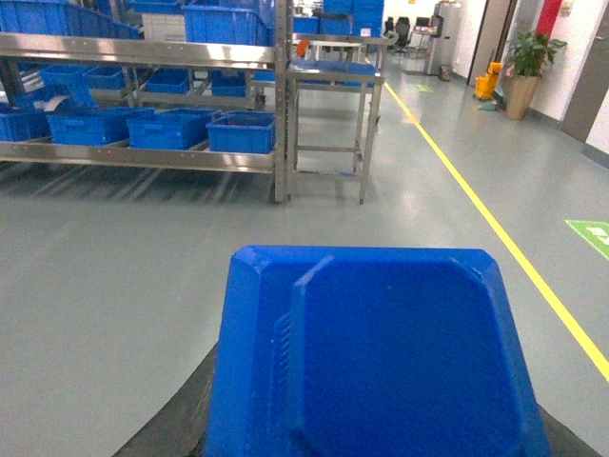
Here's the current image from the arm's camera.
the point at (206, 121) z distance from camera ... 249.3 cm
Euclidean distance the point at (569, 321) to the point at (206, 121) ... 226.3 cm
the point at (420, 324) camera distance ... 6.4 cm
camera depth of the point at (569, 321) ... 162.3 cm
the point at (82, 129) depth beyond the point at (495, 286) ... 212.3 cm
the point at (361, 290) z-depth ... 6.3 cm
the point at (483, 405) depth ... 6.0 cm
